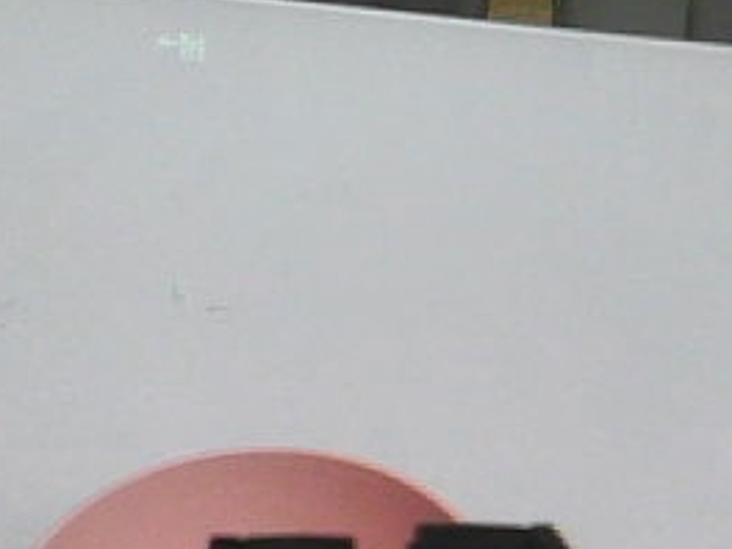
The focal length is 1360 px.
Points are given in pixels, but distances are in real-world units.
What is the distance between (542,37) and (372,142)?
19.4 cm

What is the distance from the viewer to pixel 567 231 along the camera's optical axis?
668mm

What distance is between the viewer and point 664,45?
88.2 cm

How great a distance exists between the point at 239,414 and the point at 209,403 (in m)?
0.015

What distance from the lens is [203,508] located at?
1.386 feet

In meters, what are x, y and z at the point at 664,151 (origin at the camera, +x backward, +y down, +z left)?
(-0.745, -0.067, -0.162)

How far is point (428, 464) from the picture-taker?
511mm

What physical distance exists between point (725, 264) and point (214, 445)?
0.266 m

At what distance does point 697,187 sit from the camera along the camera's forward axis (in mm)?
710

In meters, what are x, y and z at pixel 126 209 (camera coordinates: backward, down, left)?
(-0.684, -0.033, 0.121)

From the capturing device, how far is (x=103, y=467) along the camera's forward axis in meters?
0.508

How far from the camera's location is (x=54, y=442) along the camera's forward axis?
20.48 inches

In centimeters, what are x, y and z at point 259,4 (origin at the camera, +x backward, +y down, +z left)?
(-94.6, -18.8, 7.4)

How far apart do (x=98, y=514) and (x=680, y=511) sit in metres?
0.211

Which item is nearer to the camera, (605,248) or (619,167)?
(605,248)

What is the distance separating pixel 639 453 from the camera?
519mm

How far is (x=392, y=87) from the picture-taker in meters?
0.822

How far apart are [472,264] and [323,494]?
0.238m

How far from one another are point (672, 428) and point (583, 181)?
0.696ft
